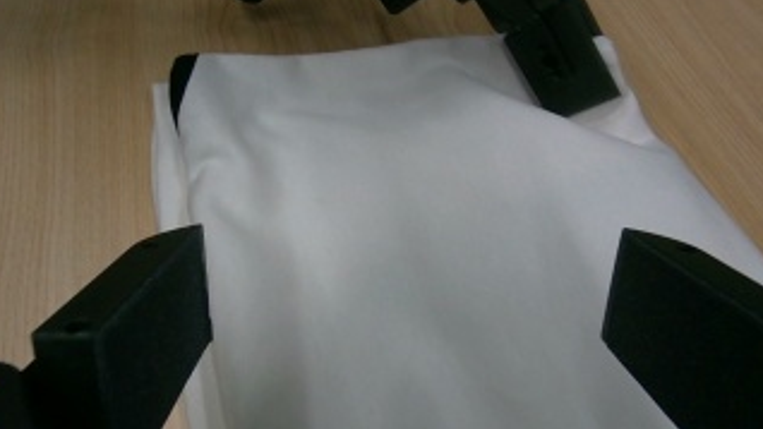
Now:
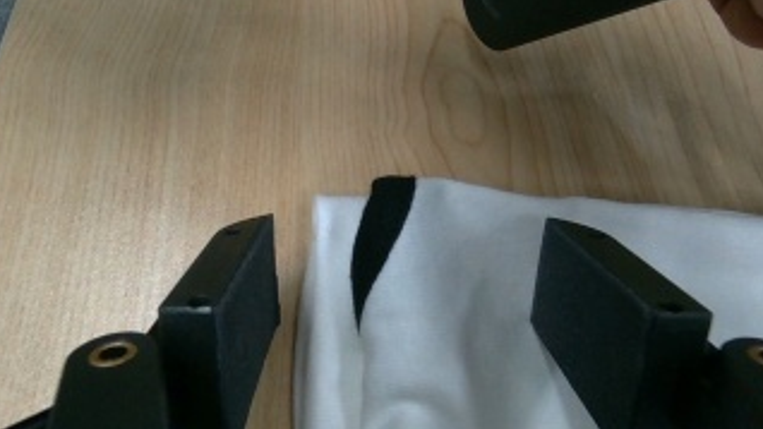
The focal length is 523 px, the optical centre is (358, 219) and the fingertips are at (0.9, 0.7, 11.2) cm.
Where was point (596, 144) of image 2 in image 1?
[331, 45]
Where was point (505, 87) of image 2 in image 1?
[273, 23]
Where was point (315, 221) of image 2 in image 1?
[154, 101]
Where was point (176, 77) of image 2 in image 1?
[55, 44]
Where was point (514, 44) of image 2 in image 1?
out of view
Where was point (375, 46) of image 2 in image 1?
[186, 10]
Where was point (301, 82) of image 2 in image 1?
[139, 35]
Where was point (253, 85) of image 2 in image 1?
[107, 40]
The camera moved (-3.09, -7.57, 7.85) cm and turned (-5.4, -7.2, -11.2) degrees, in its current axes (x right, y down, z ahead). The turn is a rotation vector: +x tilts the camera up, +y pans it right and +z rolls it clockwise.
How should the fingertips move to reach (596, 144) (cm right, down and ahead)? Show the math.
In image 1: (331, 45)
Lens distortion: small
Without the rotation = (331, 45) rotated by (5.4, 7.2, 11.2) degrees = (437, -8)
Parallax in x = 437 - 596 = -159 px
Pixels from centre = 437 - 358 = 79 px
Depth = (focal length * move right - pixels from centre * move ahead) / parallax = (523 * (-3.09) - 79 * 7.85) / (-159) = (-1616.07 - 620.15) / (-159) = -2236.22 / (-159) = 14.1 cm
Right of the camera = (x - centre x) * depth / focal length = (596 - 358) * 14.1 / 523 = 6.4 cm
Down from the camera = (y - centre y) * depth / focal length = (144 - 219) * 14.1 / 523 = -2.0 cm
Offset = (right, down, depth) - fingertips = (6.4, -2.0, 14.1) - (0.9, 0.7, 11.2) = (5.5, -2.7, 2.9) cm
Would the fingertips close on that exact spot? no
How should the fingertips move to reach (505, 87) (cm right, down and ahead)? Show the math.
In image 1: (273, 23)
Lens distortion: small
Without the rotation = (273, 23) rotated by (5.4, 7.2, 11.2) degrees = (383, -40)
Parallax in y = -40 - 87 = -127 px
Pixels from centre = -40 - 219 = -259 px
Depth = (focal length * move down - pixels from centre * move ahead) / parallax = (523 * (-7.57) - (-259) * 7.85) / (-127) = (-3959.11 - (-2033.15)) / (-127) = -1925.96 / (-127) = 15.2 cm
Right of the camera = (x - centre x) * depth / focal length = (505 - 358) * 15.2 / 523 = 4.3 cm
Down from the camera = (y - centre y) * depth / focal length = (87 - 219) * 15.2 / 523 = -3.8 cm
Offset = (right, down, depth) - fingertips = (4.3, -3.8, 15.2) - (0.9, 0.7, 11.2) = (3.4, -4.5, 4.0) cm
Would the fingertips close on that exact spot? no
